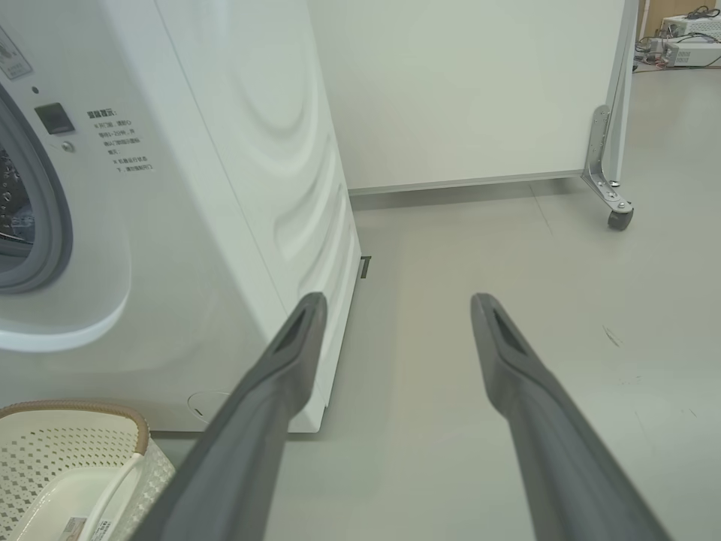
**Question:** How far does pixel (443, 213) sit from pixel (71, 379) (centimetres)? Tell me briefly.
**Answer:** That's roughly 92.8 centimetres.

**Question:** Does the camera see pixel (661, 408) at a greater distance than pixel (443, 213)? Return a boolean.
**Answer:** False

**Question:** What's the difference between how far pixel (71, 379) is and how far pixel (199, 101) is from the camera (centimetres)? Tell me briefly.
**Answer:** 18.7 centimetres more distance.

**Question:** Which is nearer to us in this shot, pixel (623, 227) or pixel (82, 22)? Tell me briefly.
**Answer:** Pixel (82, 22), by the look of it.

**Question:** Measure the straight-line distance from pixel (535, 231) to pixel (82, 22). Use centimetres. Tell me briefly.
**Answer:** That's roughly 92.6 centimetres.

**Question:** Quick one: depth of pixel (535, 231) (centimetres)? Tell me briefly.
**Answer:** It's 93.1 centimetres away.

**Question:** Checking: how far is pixel (199, 101) from pixel (623, 227) (centimetres)? Tell me briefly.
**Answer:** Around 93.0 centimetres.

